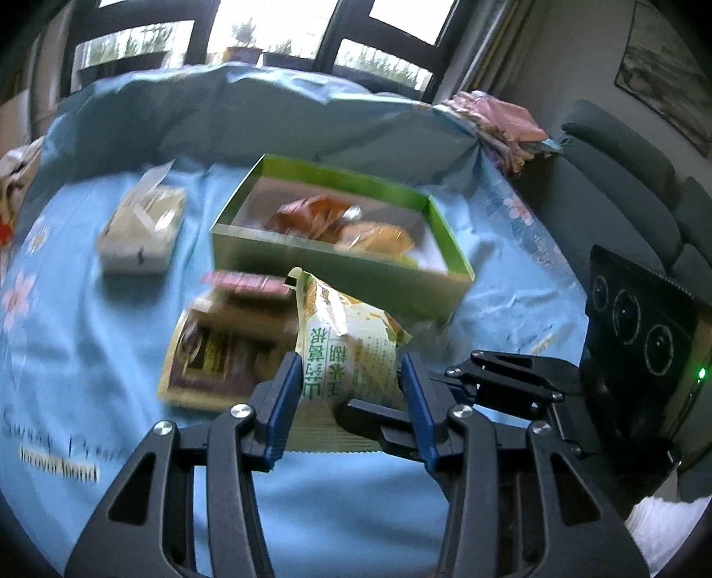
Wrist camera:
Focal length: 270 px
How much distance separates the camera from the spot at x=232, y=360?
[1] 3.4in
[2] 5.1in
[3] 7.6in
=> [3]
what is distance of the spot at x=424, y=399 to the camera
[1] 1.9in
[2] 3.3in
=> [2]
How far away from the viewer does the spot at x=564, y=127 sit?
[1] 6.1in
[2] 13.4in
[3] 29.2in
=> [3]
